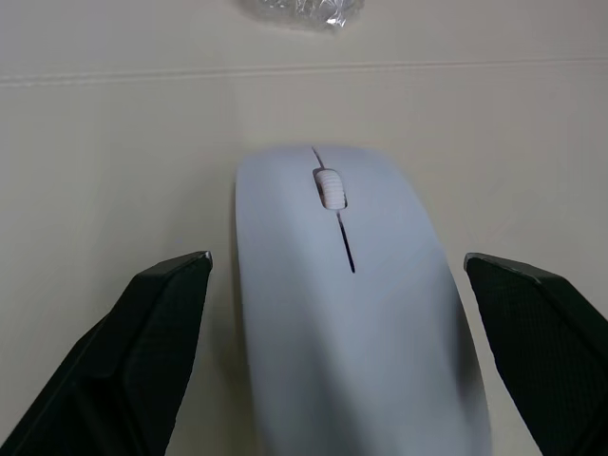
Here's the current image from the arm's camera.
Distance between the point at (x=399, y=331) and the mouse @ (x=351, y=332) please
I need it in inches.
0.5
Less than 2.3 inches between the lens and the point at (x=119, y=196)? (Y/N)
N.
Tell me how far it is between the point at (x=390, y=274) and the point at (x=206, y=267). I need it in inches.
1.8
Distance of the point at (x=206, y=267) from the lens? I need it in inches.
3.7
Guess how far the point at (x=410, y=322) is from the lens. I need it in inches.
3.4
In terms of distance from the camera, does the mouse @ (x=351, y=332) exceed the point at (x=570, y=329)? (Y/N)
Y.
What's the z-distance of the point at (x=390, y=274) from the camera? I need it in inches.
3.7
